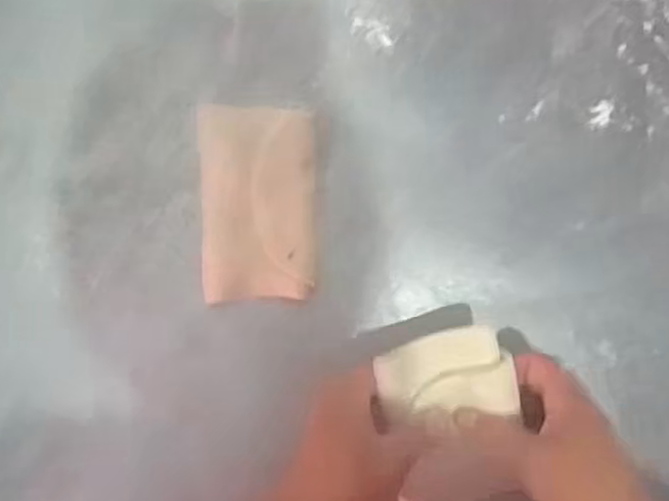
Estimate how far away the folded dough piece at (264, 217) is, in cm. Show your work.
Endpoints: (255, 106), (262, 299)
Real span: about 13.7 cm
Apparent span = sqrt((262 - 255)^2 + (299 - 106)^2) = 193 px
Focal length: about 720 px
Depth = focal length * real span / apparent span = 720 * 13.7 / 193 = 51.1 cm
